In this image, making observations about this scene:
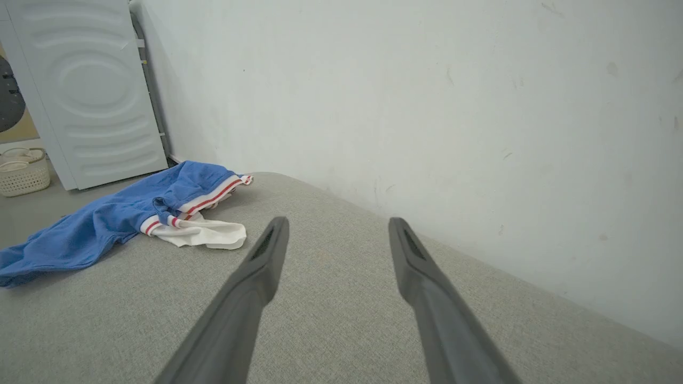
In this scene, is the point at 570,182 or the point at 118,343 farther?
the point at 570,182

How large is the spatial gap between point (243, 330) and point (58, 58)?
62.24 inches

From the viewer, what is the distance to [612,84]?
0.29m

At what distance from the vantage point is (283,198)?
48.5 centimetres

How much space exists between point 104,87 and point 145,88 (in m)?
0.17

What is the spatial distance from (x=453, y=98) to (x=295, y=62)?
0.39m

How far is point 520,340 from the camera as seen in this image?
0.24m

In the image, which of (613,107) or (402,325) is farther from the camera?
(613,107)

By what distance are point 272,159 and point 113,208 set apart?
0.51 metres

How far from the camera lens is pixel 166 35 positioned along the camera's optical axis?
109.7cm

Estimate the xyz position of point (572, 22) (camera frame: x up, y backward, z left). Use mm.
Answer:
(204, -301, -282)

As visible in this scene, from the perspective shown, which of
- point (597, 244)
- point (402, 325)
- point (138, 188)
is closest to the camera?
point (402, 325)

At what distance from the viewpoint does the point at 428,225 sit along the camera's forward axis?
20.70 inches

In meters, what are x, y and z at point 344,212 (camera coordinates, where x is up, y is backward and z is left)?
(-0.038, -0.460, -0.010)

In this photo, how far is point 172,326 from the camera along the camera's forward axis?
0.781 feet

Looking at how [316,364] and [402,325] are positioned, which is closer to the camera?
[316,364]

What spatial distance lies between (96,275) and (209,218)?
0.15 meters

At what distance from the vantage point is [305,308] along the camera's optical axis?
0.845ft

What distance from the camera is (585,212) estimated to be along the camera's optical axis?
0.35 m

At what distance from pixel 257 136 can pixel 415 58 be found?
573 mm

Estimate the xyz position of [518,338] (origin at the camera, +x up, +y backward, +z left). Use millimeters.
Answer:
(-140, -242, -170)

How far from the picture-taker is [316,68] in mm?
599

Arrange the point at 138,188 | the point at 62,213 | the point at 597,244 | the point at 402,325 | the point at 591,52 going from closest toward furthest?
the point at 402,325, the point at 591,52, the point at 597,244, the point at 138,188, the point at 62,213
